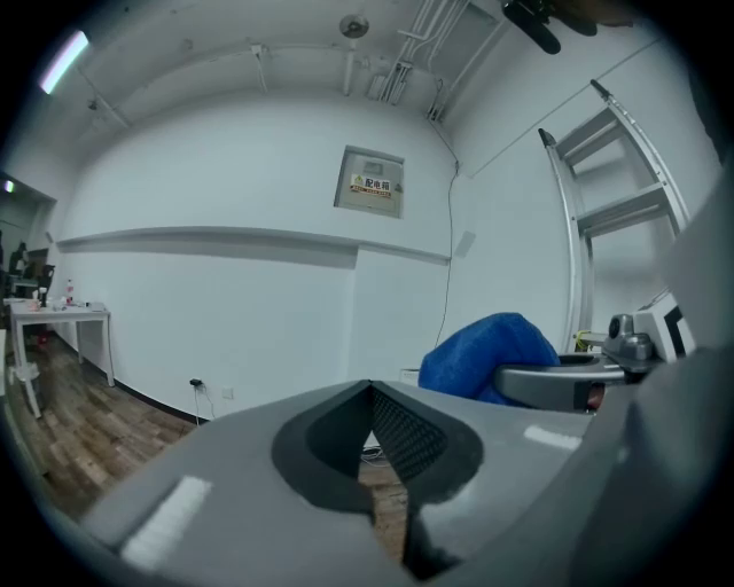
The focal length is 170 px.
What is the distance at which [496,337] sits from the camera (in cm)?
12.6

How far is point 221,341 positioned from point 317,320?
683mm

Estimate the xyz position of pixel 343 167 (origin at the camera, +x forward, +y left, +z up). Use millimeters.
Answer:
(1060, 180, 895)

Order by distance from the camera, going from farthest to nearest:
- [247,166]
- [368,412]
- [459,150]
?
1. [459,150]
2. [247,166]
3. [368,412]

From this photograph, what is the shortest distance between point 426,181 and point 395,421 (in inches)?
57.97

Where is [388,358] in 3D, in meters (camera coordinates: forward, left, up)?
(1.064, -0.124, -0.413)

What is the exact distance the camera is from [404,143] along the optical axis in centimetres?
113.5

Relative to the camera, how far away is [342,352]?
1.11 meters

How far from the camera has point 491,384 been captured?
0.12m

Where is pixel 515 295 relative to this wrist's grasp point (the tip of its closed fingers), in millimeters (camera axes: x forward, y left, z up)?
(641, -764, 47)

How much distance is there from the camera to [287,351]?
1.03m

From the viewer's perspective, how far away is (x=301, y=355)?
104.8cm

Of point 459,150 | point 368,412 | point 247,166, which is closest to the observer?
point 368,412

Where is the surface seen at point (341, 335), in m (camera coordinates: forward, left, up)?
(1.112, 0.182, -0.274)

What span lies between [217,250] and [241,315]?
1.632 ft

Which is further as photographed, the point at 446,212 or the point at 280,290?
the point at 446,212

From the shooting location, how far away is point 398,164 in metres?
1.15

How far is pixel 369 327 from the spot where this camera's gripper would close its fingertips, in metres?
0.95

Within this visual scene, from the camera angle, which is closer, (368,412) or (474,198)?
(368,412)

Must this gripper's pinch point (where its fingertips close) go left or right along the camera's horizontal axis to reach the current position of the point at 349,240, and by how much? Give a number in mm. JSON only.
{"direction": "left", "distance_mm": 128}

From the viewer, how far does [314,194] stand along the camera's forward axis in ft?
3.17

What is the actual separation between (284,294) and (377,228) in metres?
0.72

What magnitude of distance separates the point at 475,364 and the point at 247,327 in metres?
1.24

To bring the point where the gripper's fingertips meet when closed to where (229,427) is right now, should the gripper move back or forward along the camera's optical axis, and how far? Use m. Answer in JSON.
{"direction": "back", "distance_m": 0.062}

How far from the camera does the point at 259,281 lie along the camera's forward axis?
1.02 m

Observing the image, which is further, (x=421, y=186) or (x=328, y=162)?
(x=421, y=186)

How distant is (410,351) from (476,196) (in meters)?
1.19
